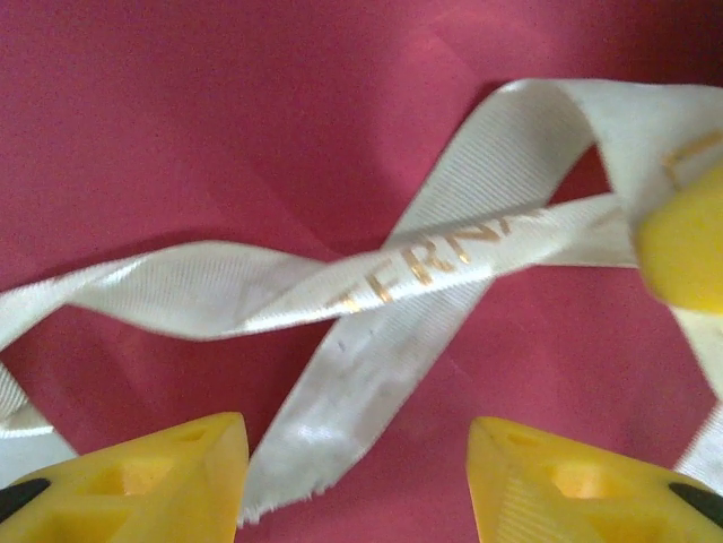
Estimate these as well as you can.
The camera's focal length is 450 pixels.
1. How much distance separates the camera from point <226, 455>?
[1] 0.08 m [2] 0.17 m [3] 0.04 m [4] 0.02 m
[1] 0.08 m
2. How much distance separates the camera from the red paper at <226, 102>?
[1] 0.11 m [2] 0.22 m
[1] 0.11 m
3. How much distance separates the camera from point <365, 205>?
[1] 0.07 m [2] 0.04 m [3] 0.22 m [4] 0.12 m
[4] 0.12 m
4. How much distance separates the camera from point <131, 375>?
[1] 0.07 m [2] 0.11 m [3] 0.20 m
[2] 0.11 m
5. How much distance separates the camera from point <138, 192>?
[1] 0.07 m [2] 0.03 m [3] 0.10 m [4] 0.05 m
[3] 0.10 m
